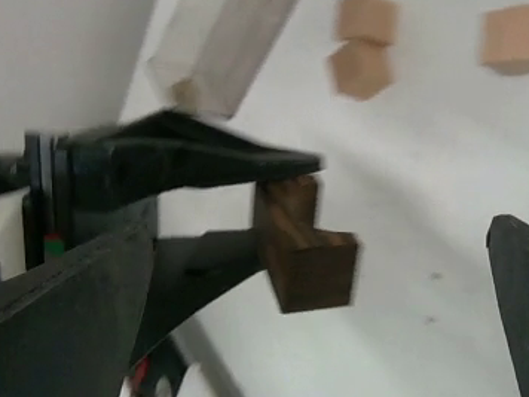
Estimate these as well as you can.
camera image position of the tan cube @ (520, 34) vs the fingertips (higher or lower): higher
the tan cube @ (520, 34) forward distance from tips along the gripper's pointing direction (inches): 6.3
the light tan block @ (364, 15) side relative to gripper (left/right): right
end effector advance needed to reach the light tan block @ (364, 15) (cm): 24.4
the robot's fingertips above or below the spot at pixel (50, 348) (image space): above
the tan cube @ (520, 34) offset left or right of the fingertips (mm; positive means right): 99
